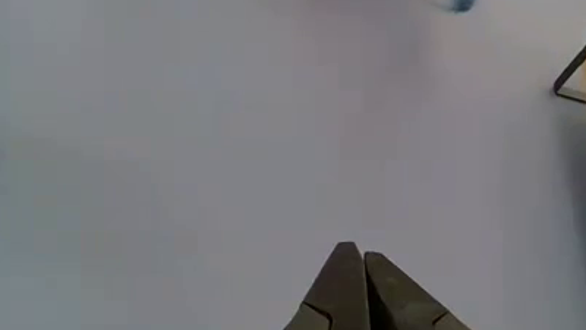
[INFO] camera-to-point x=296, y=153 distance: 12.2 inches
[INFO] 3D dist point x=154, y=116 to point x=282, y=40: 4.7 inches
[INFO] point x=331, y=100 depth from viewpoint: 13.4 inches
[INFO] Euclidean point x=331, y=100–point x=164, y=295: 7.0 inches
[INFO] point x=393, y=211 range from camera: 11.6 inches
